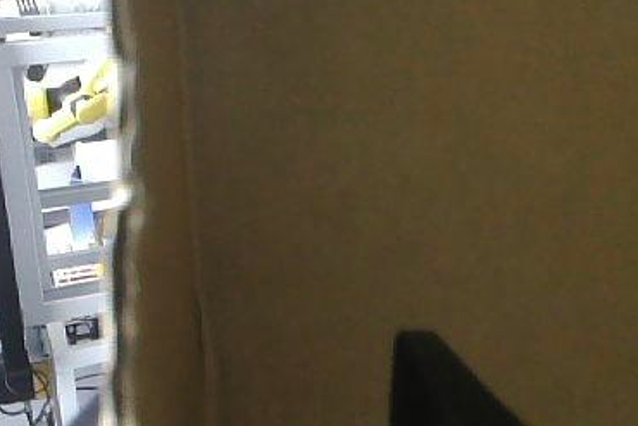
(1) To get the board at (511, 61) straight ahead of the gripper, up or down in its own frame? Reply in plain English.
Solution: For pointing at the board at (511, 61), the required vertical shift in gripper coordinates is up.
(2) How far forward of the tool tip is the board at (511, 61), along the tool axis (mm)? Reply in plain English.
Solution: The gripper's remaining advance to be level with the board at (511, 61) is 53 millimetres.
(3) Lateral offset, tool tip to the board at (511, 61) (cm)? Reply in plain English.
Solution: The arm's lateral step to align the jaws with the board at (511, 61) is 4.1 centimetres to the right.
